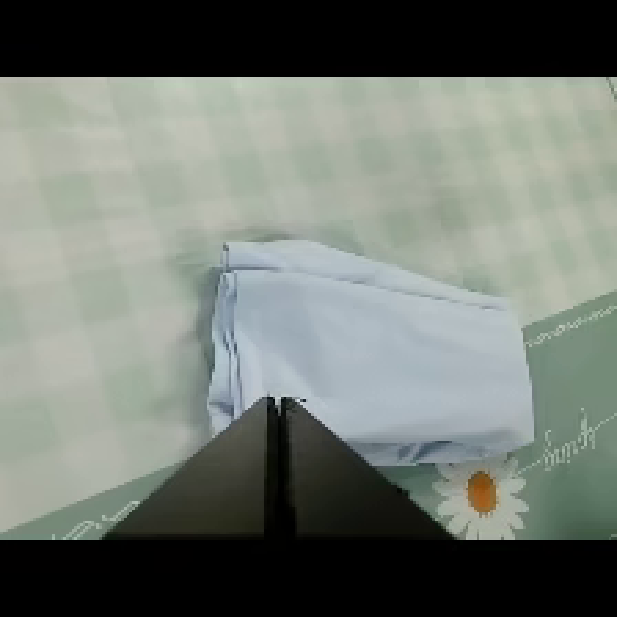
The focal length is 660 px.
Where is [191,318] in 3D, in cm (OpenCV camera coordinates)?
(-7.6, -0.1, 52.5)

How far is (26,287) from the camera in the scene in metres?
0.47

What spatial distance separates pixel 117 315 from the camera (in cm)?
49.6

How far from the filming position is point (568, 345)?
0.75 m

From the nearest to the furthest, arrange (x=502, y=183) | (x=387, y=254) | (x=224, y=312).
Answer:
(x=224, y=312), (x=387, y=254), (x=502, y=183)

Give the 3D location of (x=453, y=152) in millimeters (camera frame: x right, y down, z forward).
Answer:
(180, -181, 721)

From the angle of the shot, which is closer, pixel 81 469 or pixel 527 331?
pixel 81 469

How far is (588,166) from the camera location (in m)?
0.84

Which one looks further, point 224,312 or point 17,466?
point 224,312

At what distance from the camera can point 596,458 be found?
72.6 centimetres

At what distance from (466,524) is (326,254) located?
0.28 metres

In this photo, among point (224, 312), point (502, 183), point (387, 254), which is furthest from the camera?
point (502, 183)

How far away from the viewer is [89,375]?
476 mm

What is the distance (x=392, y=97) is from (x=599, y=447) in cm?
44.5

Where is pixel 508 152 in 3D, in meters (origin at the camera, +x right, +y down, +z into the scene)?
(0.256, -0.193, 0.768)

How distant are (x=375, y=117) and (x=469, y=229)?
156 millimetres

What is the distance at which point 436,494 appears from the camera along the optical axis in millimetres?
604

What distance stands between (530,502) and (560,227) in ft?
1.08

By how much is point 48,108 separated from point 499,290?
0.48 m

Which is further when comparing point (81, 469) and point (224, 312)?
point (224, 312)

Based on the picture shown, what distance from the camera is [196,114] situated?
571mm

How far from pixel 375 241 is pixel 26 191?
317mm

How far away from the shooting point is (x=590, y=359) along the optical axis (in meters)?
0.76
